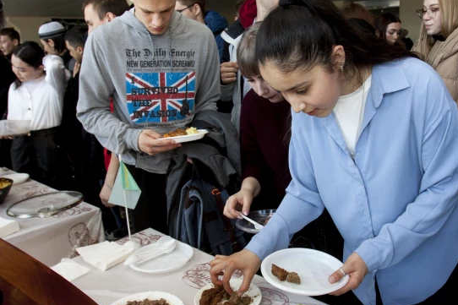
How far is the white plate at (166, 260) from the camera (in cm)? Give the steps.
Edges: (140, 272), (190, 246)
True span ≈ 17.6 cm
Span in the image = √((190 − 140)² + (272 − 246)²) = 56 px
Focal length ≈ 420 px
Depth = focal length × true span ÷ span in the image = 420 × 17.6 ÷ 56 = 132.0 cm
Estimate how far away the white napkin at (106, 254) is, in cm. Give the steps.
Edges: (82, 258), (137, 245)
True span ≈ 17.8 cm
Span in the image = √((137 − 82)² + (258 − 245)²) = 57 px
Depth = focal length × true span ÷ span in the image = 420 × 17.8 ÷ 57 = 131.2 cm
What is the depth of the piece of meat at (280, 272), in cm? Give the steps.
Edges: (271, 267), (287, 275)
True span ≈ 4.5 cm
Span in the image = √((287 − 271)² + (275 − 267)²) = 18 px
Depth = focal length × true span ÷ span in the image = 420 × 4.5 ÷ 18 = 105.0 cm
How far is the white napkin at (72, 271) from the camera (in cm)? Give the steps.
Edges: (50, 267), (89, 270)
True span ≈ 11.8 cm
Span in the image = √((89 − 50)² + (270 − 267)²) = 39 px
Depth = focal length × true span ÷ span in the image = 420 × 11.8 ÷ 39 = 127.1 cm
